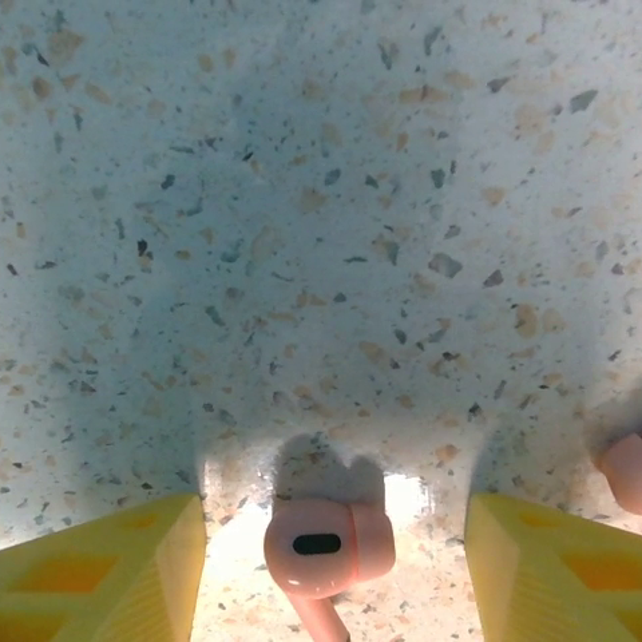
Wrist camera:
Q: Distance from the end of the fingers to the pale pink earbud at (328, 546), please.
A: 12 millimetres
